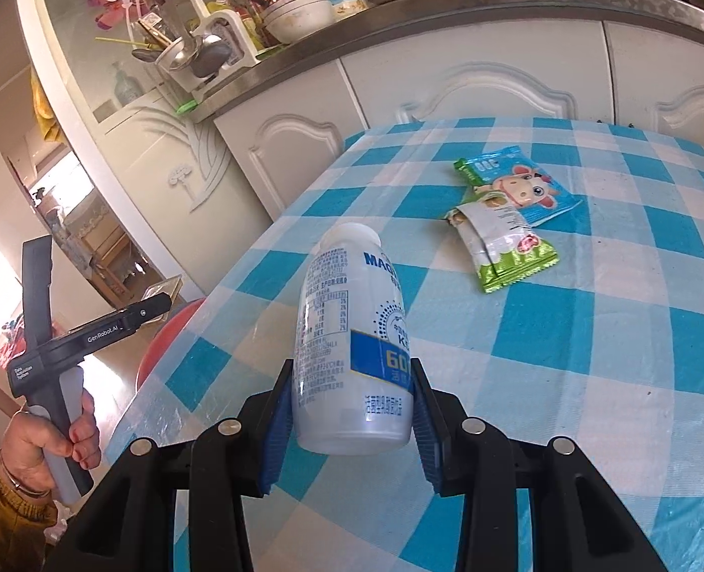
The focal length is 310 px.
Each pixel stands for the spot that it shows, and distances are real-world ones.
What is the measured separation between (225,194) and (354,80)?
0.52 m

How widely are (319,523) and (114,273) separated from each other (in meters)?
2.85

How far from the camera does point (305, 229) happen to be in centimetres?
30.9

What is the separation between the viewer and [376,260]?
0.12m

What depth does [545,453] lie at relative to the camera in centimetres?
6.2

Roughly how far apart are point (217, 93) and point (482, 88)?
0.54 metres

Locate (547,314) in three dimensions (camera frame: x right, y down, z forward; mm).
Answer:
(111, 16, 150)

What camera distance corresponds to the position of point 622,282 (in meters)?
0.14

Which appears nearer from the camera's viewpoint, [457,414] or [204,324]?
[457,414]

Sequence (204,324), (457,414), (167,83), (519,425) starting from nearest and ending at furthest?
(457,414)
(519,425)
(204,324)
(167,83)

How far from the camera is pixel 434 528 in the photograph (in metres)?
0.10

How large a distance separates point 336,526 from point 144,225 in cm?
72.7

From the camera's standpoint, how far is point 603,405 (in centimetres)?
10.2

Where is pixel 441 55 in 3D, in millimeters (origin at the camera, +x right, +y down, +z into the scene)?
(126, -330, 338)

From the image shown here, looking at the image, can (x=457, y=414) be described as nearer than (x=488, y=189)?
Yes

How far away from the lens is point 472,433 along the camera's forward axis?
0.07 meters

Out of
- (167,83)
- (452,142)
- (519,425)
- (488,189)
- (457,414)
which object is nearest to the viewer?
(457,414)

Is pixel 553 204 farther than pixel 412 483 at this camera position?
Yes

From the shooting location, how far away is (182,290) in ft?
2.32

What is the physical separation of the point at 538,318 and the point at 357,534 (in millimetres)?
147

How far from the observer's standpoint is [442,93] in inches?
15.20

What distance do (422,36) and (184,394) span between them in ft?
1.68

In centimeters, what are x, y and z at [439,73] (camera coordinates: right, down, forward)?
(12.6, -31.2, 36.2)
